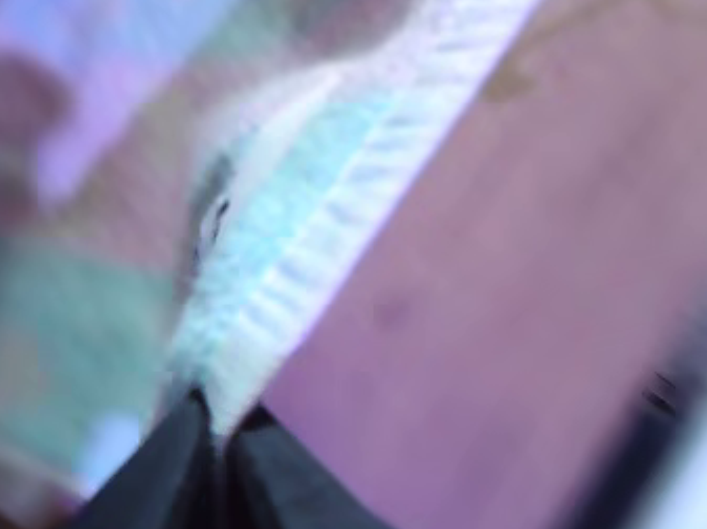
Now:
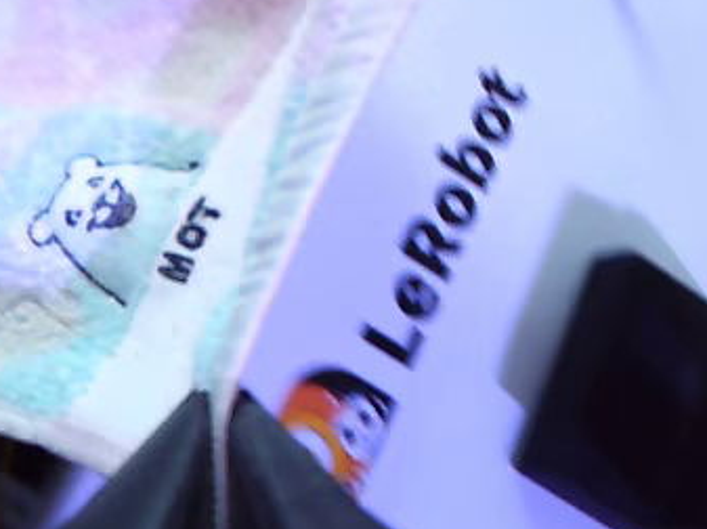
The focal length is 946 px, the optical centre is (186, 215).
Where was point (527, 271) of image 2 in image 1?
out of view
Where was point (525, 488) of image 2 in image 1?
out of view
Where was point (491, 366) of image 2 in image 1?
out of view
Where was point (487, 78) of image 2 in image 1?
out of view
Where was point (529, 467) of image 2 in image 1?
out of view
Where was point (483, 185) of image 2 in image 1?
out of view
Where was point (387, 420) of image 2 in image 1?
out of view
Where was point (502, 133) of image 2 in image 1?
out of view
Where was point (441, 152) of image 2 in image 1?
out of view
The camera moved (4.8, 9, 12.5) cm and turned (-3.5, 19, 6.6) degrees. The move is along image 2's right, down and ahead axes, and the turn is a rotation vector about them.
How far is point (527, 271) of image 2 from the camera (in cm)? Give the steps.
Same point in image 1: out of view, so can't triangulate
Estimated depth ≈ 31.3 cm
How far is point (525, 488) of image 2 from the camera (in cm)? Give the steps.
Same point in image 1: out of view, so can't triangulate
Estimated depth ≈ 29.6 cm
